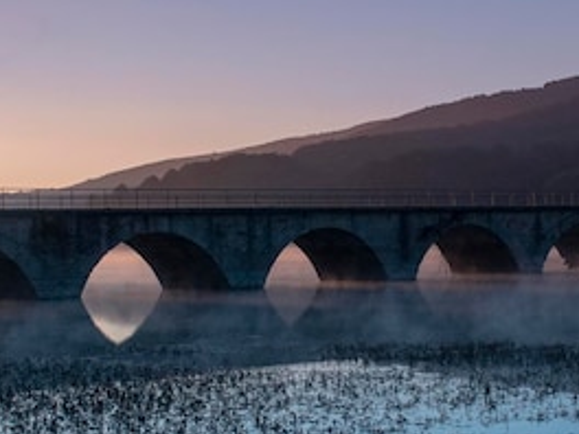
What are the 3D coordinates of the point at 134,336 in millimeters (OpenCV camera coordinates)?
(-4951, 3839, 36971)

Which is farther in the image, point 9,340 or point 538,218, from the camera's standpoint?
point 538,218

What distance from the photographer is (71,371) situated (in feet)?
89.0

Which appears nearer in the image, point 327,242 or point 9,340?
point 9,340

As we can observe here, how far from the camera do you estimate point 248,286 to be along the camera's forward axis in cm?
5660

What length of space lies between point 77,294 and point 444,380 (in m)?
30.2

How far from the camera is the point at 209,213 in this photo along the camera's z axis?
54.6 m

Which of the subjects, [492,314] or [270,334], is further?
[492,314]

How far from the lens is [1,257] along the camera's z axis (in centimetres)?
5185

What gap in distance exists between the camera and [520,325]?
38034 millimetres

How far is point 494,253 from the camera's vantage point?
70437 millimetres

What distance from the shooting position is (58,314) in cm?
4514

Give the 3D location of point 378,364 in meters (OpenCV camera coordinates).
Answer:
(2.18, 3.63, 28.12)

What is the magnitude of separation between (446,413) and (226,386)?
217 inches

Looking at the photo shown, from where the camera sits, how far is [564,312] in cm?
4297

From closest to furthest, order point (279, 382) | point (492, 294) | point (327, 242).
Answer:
1. point (279, 382)
2. point (492, 294)
3. point (327, 242)

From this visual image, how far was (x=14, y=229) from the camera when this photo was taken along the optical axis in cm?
4990

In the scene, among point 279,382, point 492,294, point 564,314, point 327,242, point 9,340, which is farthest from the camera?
point 327,242

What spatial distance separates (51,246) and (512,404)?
33.2 m

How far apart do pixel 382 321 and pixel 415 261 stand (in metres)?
22.8

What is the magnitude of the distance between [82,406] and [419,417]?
251 inches

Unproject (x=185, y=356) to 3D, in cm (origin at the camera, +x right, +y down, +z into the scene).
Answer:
(-275, 369, 3043)

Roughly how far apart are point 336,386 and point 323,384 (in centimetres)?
47
